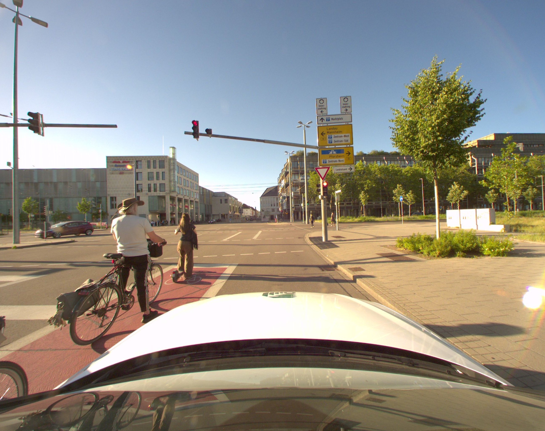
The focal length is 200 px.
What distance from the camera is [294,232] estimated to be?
17262 millimetres

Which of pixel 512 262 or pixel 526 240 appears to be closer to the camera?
pixel 512 262

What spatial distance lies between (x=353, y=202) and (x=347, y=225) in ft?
152

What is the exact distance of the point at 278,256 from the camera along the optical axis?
7.60 meters

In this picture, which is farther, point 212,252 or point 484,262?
point 212,252

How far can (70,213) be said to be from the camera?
2333 inches

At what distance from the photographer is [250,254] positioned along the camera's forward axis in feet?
26.1

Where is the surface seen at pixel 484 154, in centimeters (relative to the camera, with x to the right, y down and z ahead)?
(7163, -2027, 7004)

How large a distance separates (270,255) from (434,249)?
5278 mm

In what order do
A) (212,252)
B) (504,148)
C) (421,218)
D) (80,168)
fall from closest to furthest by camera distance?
(212,252) < (504,148) < (421,218) < (80,168)

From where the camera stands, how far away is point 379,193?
5754 cm

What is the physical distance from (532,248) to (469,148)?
3654mm

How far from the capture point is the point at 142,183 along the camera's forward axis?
61061 millimetres

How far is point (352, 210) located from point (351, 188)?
1560 centimetres

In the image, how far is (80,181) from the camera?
59730 mm

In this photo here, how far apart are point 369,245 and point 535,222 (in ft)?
54.1

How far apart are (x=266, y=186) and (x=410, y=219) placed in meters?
23.8

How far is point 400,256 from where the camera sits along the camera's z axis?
21.2 ft

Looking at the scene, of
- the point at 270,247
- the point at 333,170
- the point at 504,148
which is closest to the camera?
the point at 270,247

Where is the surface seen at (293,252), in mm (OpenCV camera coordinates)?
(702, 1531, 8332)

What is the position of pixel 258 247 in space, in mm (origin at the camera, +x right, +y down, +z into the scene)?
(-853, 1562, 9846)

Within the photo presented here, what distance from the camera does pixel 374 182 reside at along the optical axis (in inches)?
2221
